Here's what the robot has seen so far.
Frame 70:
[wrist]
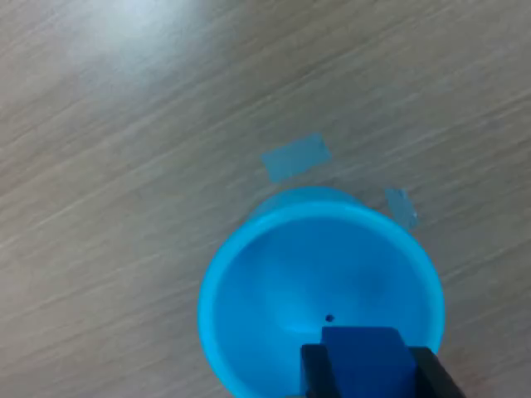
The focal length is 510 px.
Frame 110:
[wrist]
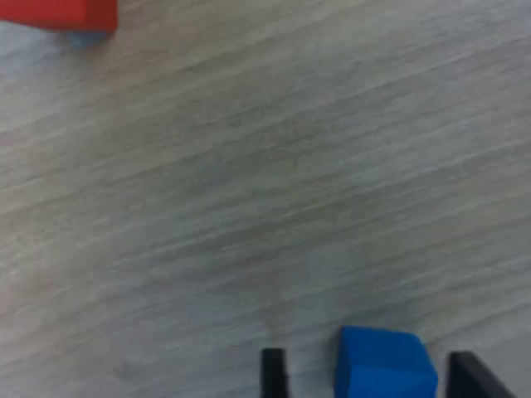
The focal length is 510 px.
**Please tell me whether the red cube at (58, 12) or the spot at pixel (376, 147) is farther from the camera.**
the spot at pixel (376, 147)

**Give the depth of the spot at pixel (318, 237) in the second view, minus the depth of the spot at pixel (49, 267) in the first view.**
-12.1 cm

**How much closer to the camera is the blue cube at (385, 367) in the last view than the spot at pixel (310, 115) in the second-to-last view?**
11.4 cm

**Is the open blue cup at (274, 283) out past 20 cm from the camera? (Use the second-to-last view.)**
yes

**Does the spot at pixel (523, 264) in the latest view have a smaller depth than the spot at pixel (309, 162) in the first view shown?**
yes

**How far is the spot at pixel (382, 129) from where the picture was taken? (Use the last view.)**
15.4 cm

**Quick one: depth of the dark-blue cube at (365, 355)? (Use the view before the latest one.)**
15.6 cm

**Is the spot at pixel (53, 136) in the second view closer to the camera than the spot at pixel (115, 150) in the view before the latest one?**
yes

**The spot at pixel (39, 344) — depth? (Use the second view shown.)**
17.5 cm

